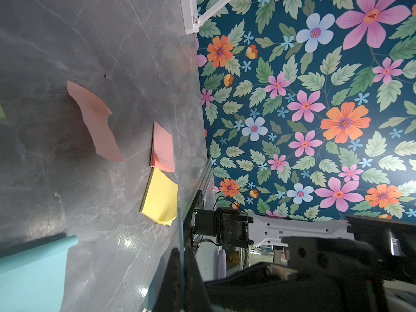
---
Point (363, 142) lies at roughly 66.0 centimetres from the camera.
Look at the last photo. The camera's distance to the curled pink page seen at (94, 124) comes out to 17.5 centimetres.
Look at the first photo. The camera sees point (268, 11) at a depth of 55.4 centimetres.
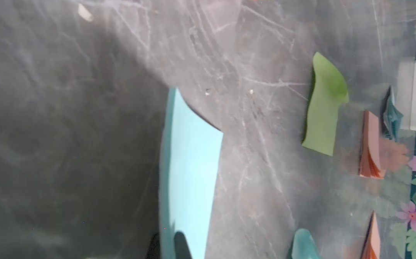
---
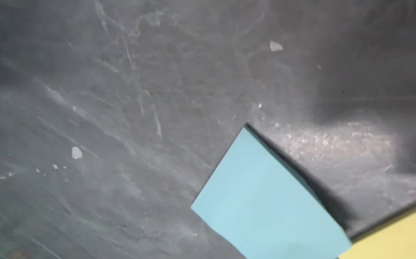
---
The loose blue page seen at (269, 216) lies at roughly 15.4 centimetres from the camera.
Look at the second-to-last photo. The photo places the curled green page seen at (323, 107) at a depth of 24.7 centimetres.
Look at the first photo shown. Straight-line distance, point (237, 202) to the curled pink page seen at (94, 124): 76.2 centimetres.
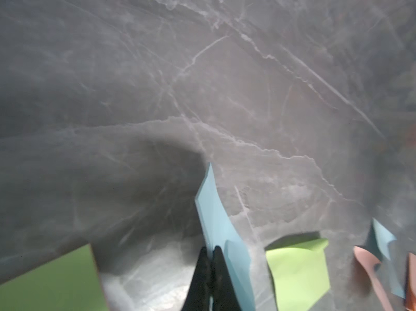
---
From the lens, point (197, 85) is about 13.3 centimetres away.
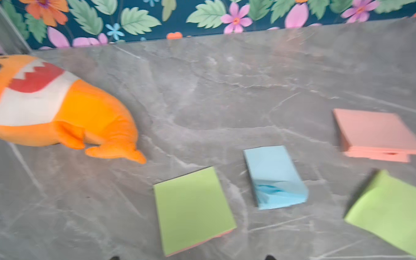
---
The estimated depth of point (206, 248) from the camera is 20.0 centimetres.
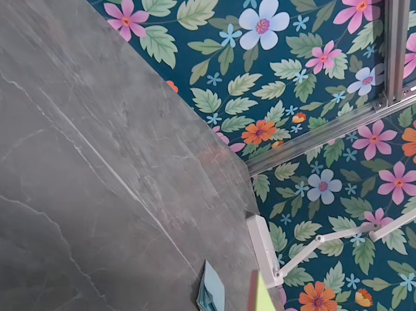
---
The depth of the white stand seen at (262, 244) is 58.6 centimetres.
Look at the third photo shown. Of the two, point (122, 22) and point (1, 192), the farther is point (1, 192).
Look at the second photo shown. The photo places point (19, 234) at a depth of 7.6 centimetres.
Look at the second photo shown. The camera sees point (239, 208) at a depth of 16.2 centimetres.
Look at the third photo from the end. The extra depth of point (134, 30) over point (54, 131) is 2.0 centimetres.
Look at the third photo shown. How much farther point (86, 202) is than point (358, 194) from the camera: 14.3 centimetres.
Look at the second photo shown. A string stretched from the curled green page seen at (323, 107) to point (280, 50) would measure 8.9 centimetres.
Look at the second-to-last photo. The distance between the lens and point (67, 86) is 24.3 centimetres.
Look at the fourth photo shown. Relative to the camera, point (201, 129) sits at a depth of 13.1 centimetres.
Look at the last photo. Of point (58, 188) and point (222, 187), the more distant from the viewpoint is point (222, 187).
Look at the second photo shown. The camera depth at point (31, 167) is 7.5 centimetres.
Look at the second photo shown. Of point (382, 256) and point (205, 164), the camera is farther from point (382, 256).
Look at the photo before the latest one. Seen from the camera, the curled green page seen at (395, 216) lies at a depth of 21.8 centimetres.
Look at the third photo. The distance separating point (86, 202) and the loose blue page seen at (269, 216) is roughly 16.6 centimetres.
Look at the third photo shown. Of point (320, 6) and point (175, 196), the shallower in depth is point (320, 6).
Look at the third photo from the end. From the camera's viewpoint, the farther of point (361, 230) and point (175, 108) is point (361, 230).
